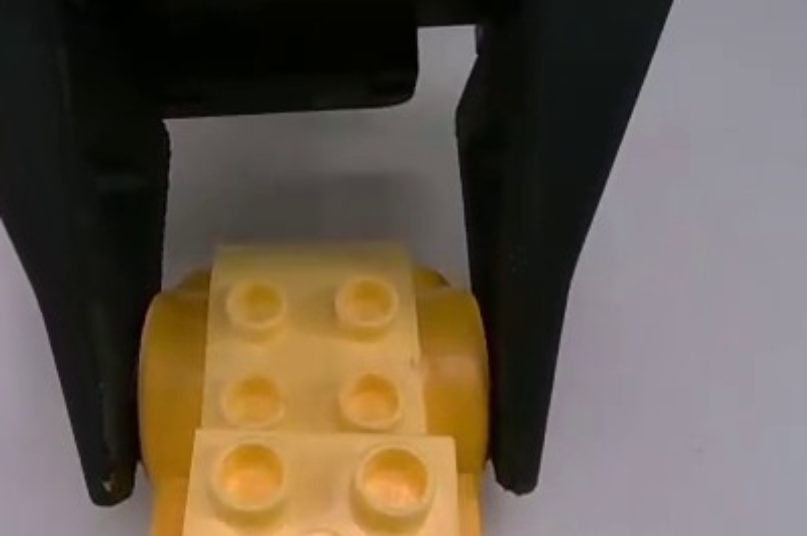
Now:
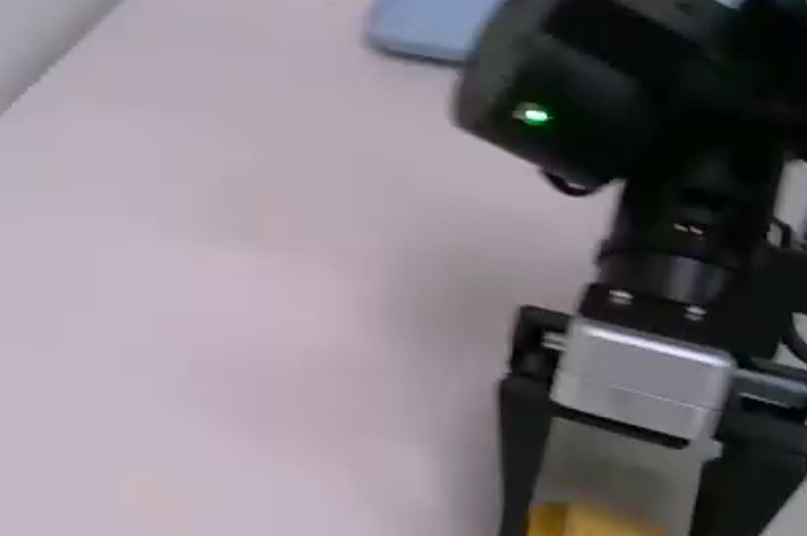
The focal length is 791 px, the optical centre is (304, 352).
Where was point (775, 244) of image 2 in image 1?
moved
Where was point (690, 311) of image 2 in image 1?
moved
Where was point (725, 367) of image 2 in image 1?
moved
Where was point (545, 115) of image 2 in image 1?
moved
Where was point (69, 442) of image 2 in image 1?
out of view
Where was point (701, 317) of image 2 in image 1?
moved
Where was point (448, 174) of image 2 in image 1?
out of view
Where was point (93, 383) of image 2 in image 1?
out of view
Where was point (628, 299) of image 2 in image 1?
moved
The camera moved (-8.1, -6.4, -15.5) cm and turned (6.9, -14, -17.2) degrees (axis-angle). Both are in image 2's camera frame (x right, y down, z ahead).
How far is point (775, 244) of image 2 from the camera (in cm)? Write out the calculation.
Match in image 1: it moved, so can't triangulate
Depth: about 25.7 cm
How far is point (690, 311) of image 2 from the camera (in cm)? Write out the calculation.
Match in image 1: it moved, so can't triangulate
Depth: about 23.6 cm
